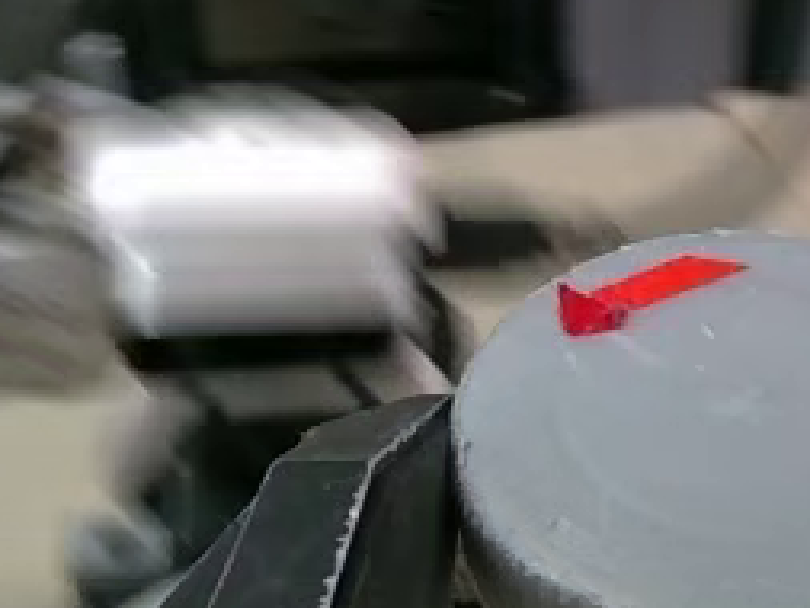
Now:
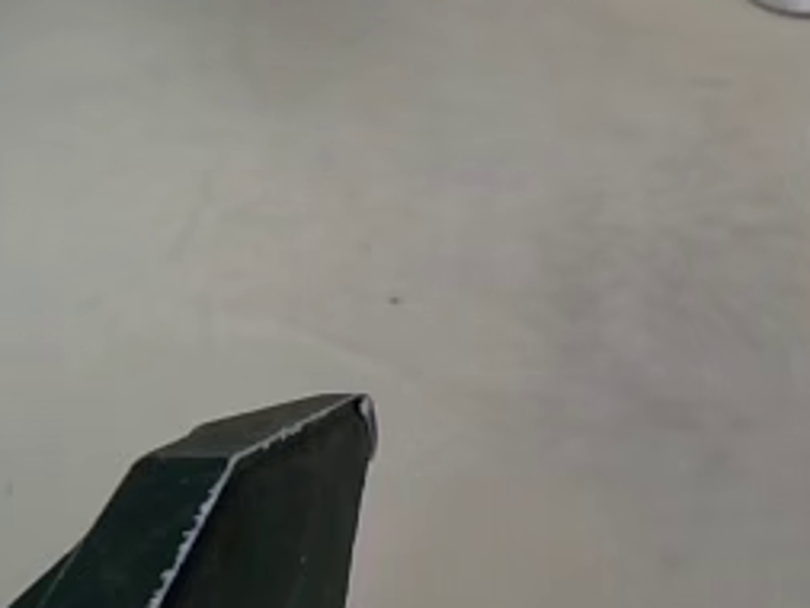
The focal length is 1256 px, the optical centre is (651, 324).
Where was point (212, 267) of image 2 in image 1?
out of view
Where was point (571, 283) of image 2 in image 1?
out of view
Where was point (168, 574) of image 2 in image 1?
on the gripper
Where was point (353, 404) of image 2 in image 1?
on the gripper
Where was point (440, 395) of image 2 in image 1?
out of view
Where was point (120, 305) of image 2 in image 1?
out of view
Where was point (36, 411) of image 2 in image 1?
out of view
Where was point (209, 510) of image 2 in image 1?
on the gripper
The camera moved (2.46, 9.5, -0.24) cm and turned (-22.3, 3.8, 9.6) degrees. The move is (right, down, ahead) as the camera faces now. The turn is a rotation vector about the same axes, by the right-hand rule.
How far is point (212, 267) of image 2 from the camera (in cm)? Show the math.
In image 1: out of view, so can't triangulate
Depth by eye ~ 32.0 cm
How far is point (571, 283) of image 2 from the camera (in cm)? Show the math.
In image 1: out of view, so can't triangulate
Depth by eye ~ 31.1 cm
